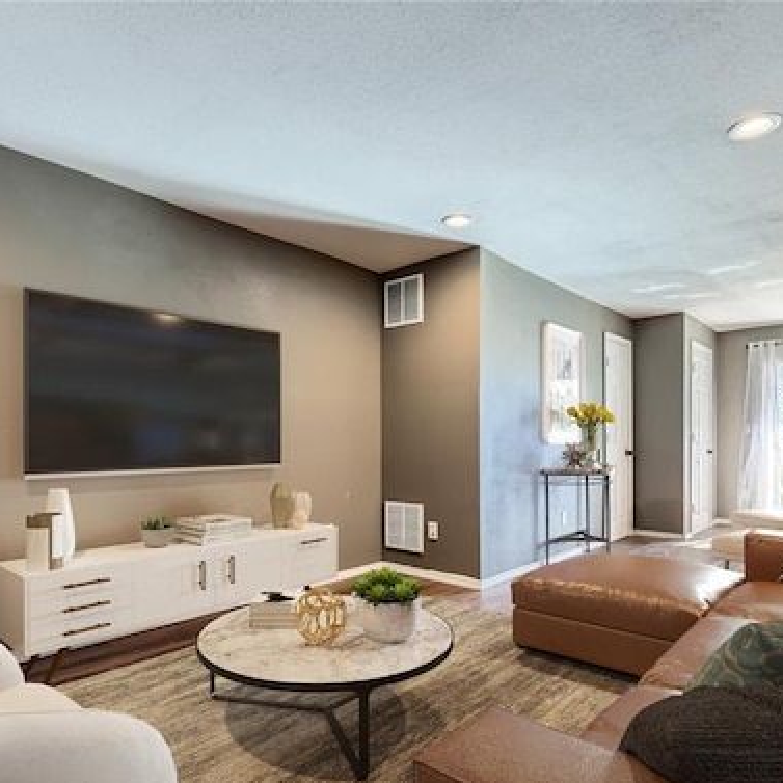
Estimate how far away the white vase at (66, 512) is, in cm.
250.6
